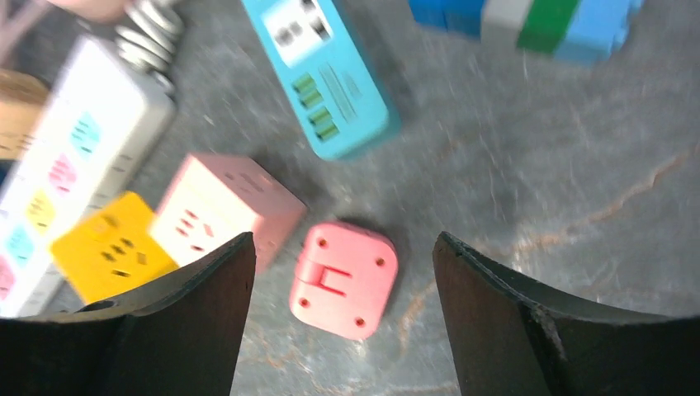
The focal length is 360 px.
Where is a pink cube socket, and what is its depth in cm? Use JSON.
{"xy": [224, 200], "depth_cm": 19.1}
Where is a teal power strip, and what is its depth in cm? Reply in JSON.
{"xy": [346, 111], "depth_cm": 19.5}
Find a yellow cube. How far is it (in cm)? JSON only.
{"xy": [110, 259], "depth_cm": 21.3}
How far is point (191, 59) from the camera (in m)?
0.265
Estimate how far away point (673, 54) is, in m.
0.171
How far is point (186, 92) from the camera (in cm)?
26.9
